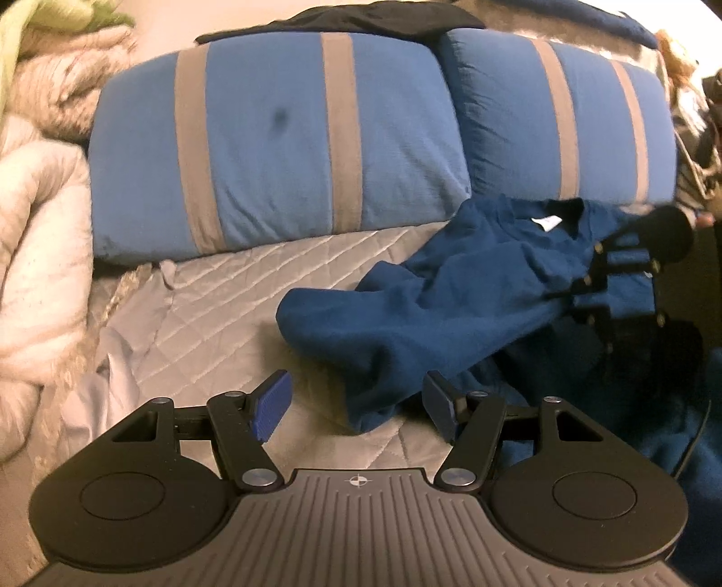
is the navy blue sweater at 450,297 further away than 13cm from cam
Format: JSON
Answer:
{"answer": true}
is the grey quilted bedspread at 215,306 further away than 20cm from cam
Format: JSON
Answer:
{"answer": true}
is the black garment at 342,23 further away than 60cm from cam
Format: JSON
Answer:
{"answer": false}
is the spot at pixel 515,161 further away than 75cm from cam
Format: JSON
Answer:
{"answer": false}
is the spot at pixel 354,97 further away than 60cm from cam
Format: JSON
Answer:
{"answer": false}
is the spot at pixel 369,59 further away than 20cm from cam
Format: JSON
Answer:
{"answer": true}
